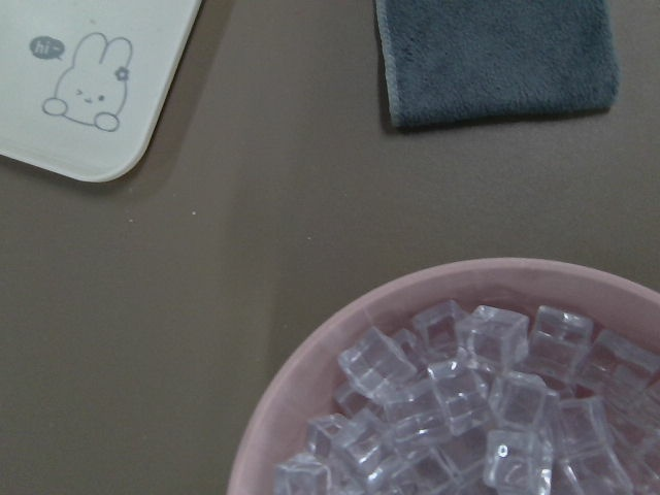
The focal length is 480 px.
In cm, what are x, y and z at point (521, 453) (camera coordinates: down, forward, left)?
(8.5, 19.5, -7.8)

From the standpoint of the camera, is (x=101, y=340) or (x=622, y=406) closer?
(x=622, y=406)

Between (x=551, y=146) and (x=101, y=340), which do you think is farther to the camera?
(x=101, y=340)

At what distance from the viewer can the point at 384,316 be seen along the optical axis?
19.3 centimetres

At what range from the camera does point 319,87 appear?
29.1 centimetres

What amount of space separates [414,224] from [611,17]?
161 millimetres

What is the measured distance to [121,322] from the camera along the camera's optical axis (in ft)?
0.966

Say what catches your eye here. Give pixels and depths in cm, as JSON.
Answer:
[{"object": "cubes", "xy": [465, 411], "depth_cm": 20.1}]

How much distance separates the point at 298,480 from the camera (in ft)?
0.657

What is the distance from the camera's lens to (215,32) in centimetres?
30.7

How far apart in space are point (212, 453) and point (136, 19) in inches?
11.05

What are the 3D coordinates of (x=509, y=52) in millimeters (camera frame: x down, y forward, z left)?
(-108, 265, -99)

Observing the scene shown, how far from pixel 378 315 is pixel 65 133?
0.829 feet

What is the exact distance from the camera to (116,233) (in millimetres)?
302

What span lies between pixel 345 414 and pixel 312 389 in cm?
2.6

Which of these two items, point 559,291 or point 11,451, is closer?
point 559,291

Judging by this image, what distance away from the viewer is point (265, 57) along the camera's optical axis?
11.79 inches

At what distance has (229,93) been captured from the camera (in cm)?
30.1
